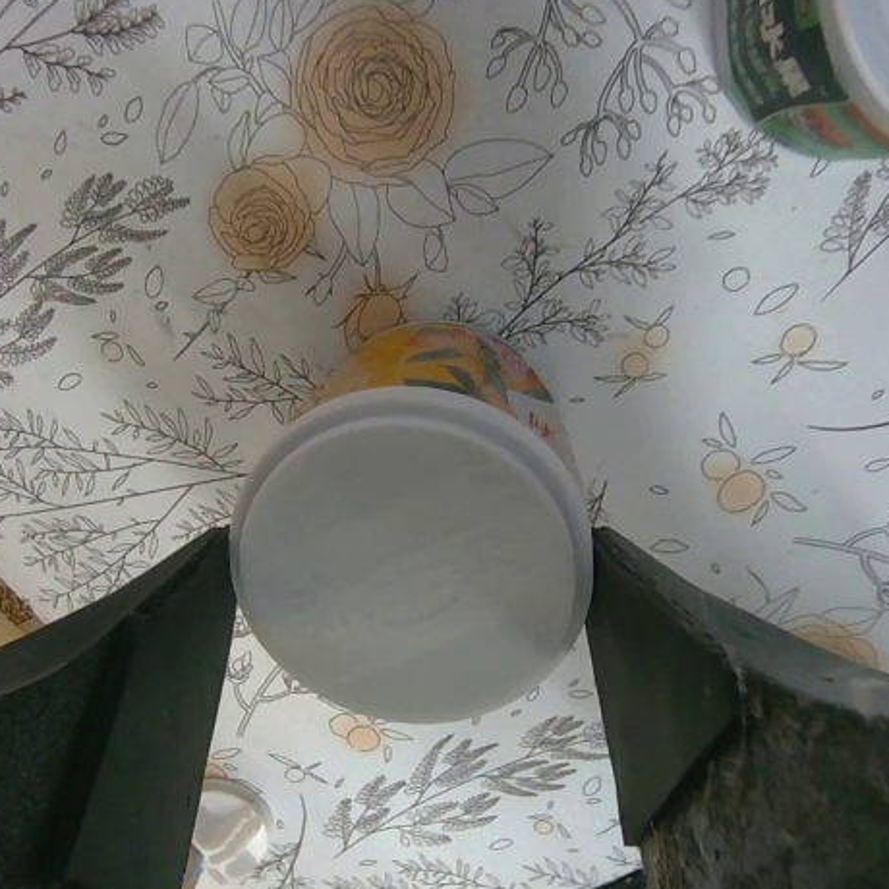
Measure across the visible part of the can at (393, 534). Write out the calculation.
True size ≈ 6.4 cm
Edges: (234, 584), (577, 477)
Apparent size = √((577 − 234)² + (584 − 477)²) = 359 px
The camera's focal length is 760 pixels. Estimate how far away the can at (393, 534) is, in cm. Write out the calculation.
Depth = focal length × true size / apparent size = 760 × 6.4 / 359 = 13.5 cm
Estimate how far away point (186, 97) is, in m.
0.183
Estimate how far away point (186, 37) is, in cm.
17.8
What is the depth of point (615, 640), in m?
0.120
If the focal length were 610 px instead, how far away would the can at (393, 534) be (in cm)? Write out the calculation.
Depth = focal length × true size / apparent size = 610 × 6.4 / 359 = 10.9 cm
